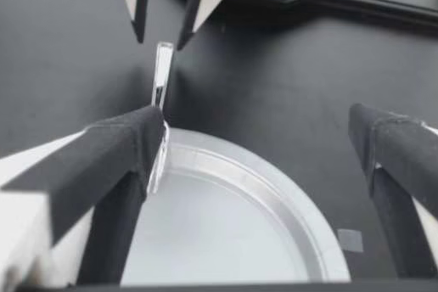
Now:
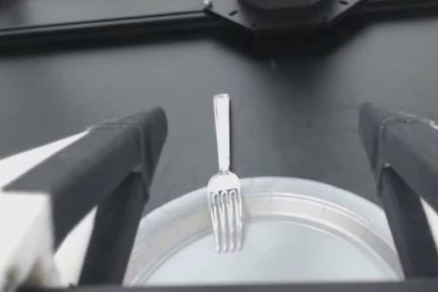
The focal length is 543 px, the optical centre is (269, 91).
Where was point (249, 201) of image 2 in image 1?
[173, 152]
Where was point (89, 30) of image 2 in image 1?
out of view
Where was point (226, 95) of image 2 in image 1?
[170, 45]
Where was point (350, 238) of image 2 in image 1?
[264, 208]
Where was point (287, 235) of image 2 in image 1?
[204, 192]
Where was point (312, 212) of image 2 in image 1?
[233, 176]
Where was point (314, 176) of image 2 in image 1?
[241, 144]
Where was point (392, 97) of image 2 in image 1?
[329, 89]
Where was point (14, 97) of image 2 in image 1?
out of view
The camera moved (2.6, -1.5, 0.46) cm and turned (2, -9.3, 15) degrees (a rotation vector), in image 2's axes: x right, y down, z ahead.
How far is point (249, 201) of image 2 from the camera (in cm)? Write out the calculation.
In image 1: (173, 152)
Lens distortion: small
With the camera's turn undone = (173, 152) rotated by (-2, 9.3, -15) degrees = (282, 181)
Shift in x = 282 - 249 = 33 px
Pixels from centre = 282 - 269 = 13 px
Depth = (focal length × move right - pixels from centre × move ahead) / shift = (543 × 2.6 - 13 × 0.46) / 33 = (1411.8 - 5.98) / 33 = 1405.82 / 33 = 42.6 cm
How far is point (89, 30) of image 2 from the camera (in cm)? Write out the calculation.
In image 1: out of view, so can't triangulate
Depth ≈ 64.2 cm
